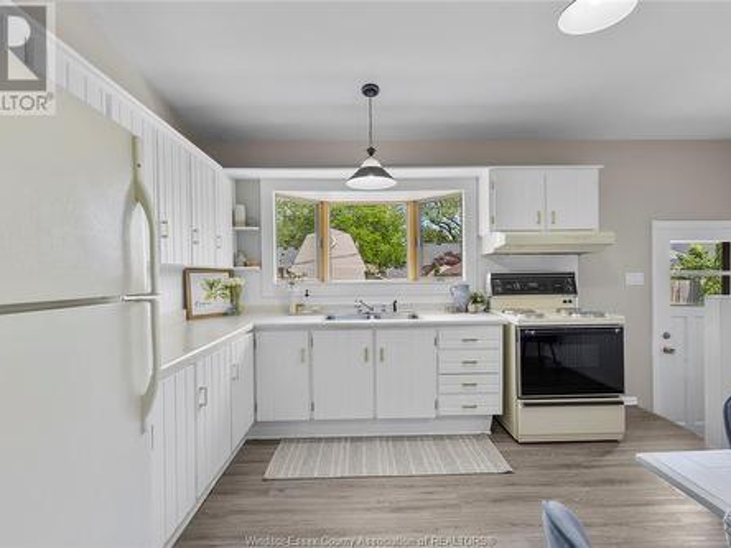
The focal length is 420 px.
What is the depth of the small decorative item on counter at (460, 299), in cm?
376.6
